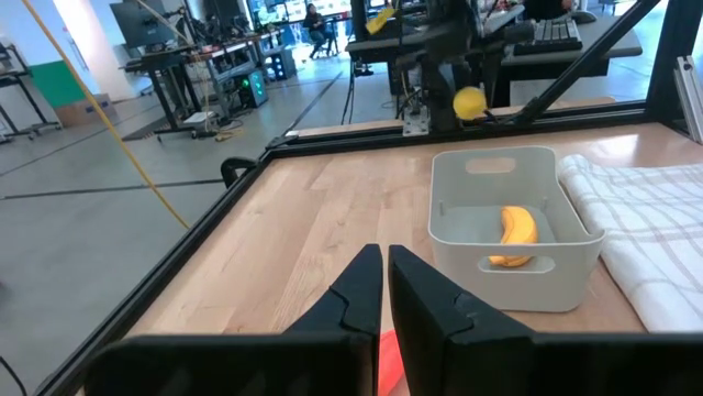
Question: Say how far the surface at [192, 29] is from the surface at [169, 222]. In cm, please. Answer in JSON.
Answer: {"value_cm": 259.9}

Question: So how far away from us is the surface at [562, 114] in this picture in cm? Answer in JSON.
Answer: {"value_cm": 66.3}

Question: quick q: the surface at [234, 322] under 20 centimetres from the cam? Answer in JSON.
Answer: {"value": false}

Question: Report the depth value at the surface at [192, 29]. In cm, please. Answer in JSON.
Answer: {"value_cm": 392.9}

